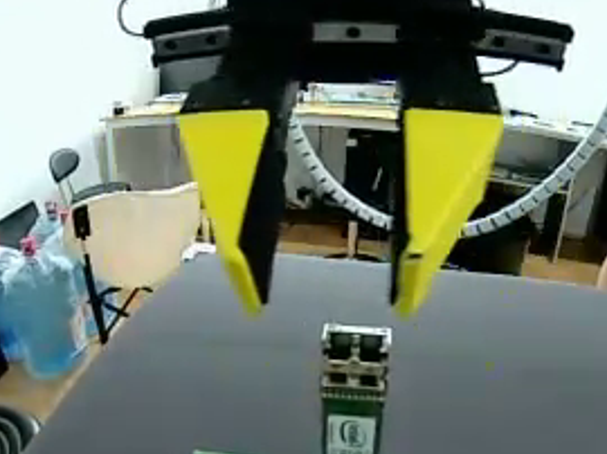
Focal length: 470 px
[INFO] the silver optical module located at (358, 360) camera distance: 4.4 inches
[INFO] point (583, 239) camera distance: 101.3 inches
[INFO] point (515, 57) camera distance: 5.5 inches
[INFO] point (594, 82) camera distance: 95.1 inches
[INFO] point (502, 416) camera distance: 12.7 inches
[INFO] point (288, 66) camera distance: 5.3 inches
